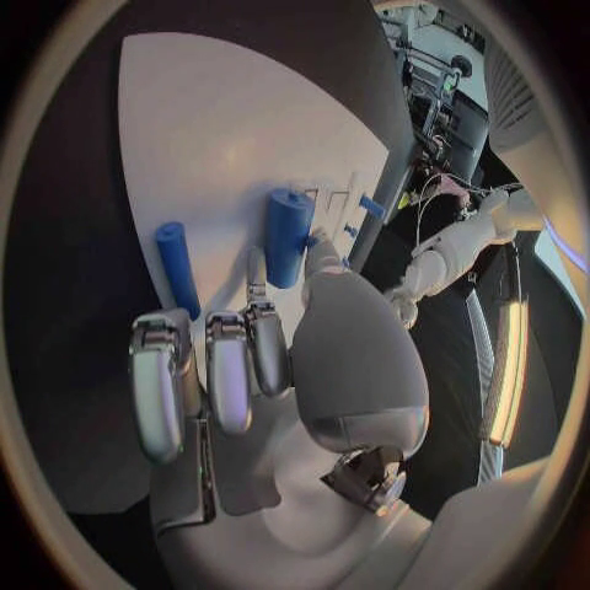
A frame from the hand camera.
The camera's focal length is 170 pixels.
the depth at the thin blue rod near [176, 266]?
~0.067 meters
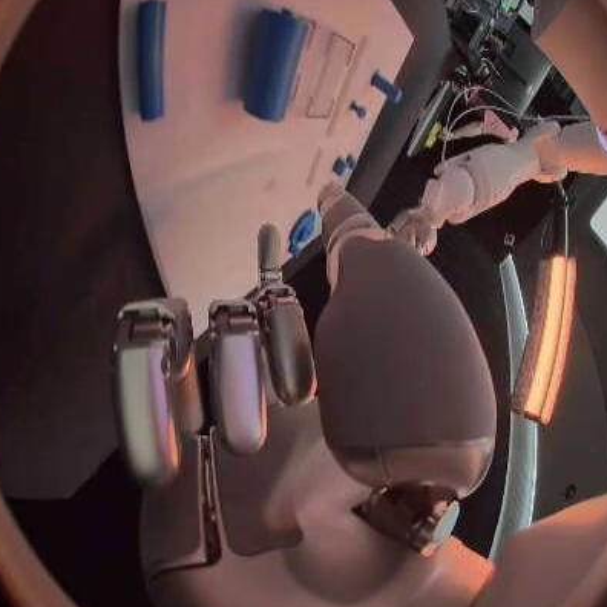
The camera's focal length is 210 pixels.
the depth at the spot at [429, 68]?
~0.309 meters
